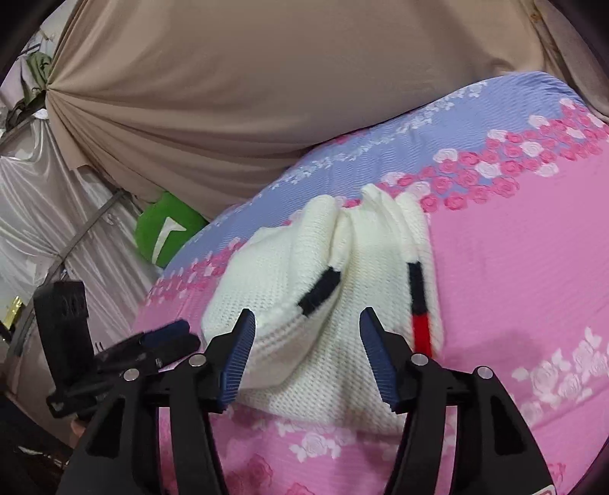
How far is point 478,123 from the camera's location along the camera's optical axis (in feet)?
0.818

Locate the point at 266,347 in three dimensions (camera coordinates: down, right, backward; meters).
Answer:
(0.065, -0.027, -0.156)

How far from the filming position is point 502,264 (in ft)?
0.497

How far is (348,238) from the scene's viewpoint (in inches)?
9.82

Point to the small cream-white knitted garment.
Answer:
(324, 297)

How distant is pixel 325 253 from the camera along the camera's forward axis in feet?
0.748

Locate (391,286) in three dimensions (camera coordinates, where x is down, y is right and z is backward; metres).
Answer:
(0.025, 0.071, -0.184)

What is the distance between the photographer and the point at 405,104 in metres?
0.394

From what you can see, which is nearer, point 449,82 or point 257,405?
point 257,405

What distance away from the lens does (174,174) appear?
0.713 metres

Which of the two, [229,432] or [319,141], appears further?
[319,141]

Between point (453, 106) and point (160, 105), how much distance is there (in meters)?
0.686

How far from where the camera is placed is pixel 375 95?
15.48 inches

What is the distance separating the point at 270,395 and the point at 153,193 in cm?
94.3

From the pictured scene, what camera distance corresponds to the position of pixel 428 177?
272 mm

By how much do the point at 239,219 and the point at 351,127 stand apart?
361 millimetres

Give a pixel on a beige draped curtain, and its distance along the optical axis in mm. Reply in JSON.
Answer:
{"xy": [247, 95], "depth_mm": 429}

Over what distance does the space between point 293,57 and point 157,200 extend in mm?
793

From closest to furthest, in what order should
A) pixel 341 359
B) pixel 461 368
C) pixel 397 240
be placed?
1. pixel 461 368
2. pixel 341 359
3. pixel 397 240
